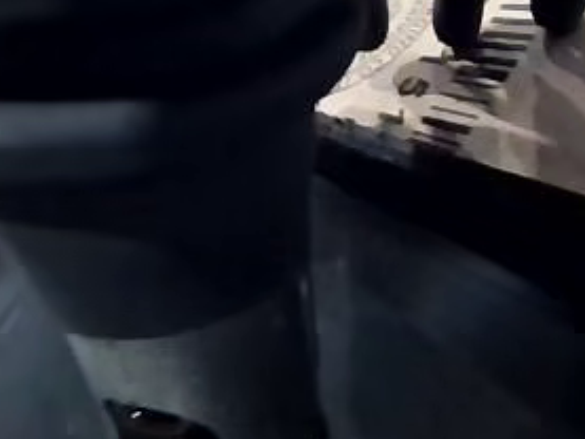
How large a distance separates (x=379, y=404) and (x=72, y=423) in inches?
3.48

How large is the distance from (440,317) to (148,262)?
0.249 feet

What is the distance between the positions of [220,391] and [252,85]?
0.107ft

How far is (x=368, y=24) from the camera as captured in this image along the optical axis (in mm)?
129

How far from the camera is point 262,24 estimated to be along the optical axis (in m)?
0.047

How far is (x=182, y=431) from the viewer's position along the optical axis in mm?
69

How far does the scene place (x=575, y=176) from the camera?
0.356 ft

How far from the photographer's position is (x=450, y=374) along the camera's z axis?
11.3cm

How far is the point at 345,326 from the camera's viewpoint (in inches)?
5.14

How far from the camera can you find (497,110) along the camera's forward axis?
12.7cm

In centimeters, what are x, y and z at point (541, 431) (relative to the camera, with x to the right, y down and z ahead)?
(4.0, 3.4, 10.0)

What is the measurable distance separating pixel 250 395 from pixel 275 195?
0.92 inches

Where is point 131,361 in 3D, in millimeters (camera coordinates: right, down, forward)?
(-15, 13, 64)

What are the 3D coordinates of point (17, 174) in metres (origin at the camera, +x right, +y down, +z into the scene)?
(-0.020, -0.004, 0.051)

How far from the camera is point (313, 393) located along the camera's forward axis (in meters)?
0.075

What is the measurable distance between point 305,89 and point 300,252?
0.060ft

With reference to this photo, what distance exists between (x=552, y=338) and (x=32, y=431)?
137mm

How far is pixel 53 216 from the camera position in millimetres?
53
